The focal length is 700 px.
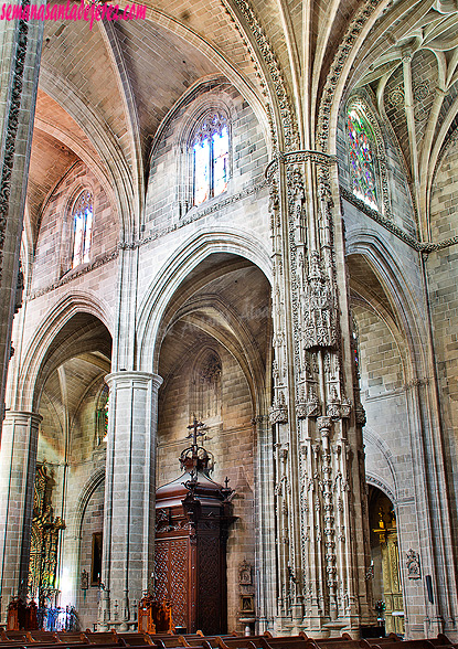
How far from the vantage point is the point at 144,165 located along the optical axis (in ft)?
66.2

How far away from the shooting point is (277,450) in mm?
12973

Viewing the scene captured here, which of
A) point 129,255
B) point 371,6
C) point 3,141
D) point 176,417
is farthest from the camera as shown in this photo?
point 176,417

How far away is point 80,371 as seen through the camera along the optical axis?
2768 cm

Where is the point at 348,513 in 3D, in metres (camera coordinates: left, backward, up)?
(-2.07, -12.02, -3.29)

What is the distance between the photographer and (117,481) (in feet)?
54.5

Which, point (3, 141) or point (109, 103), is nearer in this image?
point (3, 141)

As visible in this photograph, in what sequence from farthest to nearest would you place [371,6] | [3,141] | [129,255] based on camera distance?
[129,255] > [371,6] > [3,141]

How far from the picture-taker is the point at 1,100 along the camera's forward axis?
20.2 feet

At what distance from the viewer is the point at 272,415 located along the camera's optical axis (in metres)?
13.2

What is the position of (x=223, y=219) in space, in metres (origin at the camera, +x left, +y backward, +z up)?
(0.13, -17.23, 2.57)

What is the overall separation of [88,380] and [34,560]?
7.14 meters

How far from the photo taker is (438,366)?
61.6 feet

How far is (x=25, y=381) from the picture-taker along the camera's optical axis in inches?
818

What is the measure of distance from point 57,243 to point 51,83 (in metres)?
5.11

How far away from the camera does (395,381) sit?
1974 cm

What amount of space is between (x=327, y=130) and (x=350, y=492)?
8027mm

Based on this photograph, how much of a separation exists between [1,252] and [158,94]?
15124mm

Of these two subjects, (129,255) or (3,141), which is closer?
(3,141)

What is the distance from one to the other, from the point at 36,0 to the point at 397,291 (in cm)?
1367

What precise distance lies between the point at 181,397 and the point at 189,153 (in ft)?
30.3

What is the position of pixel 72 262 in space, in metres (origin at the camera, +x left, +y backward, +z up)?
(4.92, -22.08, 1.95)
